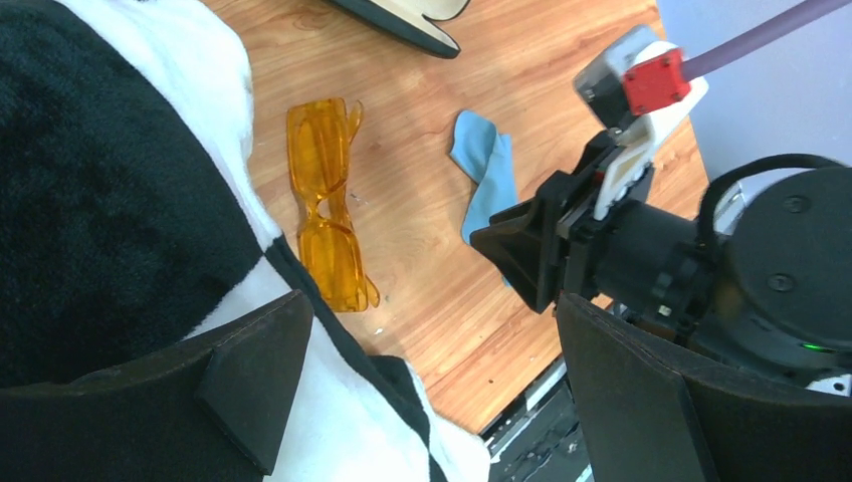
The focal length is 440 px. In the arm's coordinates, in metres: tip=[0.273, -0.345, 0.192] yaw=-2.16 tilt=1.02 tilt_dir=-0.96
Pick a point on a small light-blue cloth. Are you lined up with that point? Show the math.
Small light-blue cloth: at (480, 153)
Where the gripper would land, going straight down: (304, 280)
Error right in the image ≈ 0.144 m
Error up in the image ≈ 0.110 m
Image right, in the arm's axes = (cos(yaw), sin(yaw)) = (cos(-2.16), sin(-2.16)) = (-0.556, -0.831)
Image up, in the arm's axes = (-sin(yaw), cos(yaw)) = (0.831, -0.556)
Move = error right × image right + error up × image up = 0.144 × (-0.556, -0.831) + 0.110 × (0.831, -0.556) = (0.011, -0.181) m
Goal = tip + move = (0.273, -0.345) + (0.011, -0.181) = (0.284, -0.526) m
Distance to move = √(0.011² + (-0.181)²) = 0.181 m
Lined up (within 0.02 m)? 0.181 ≥ 0.02, so no
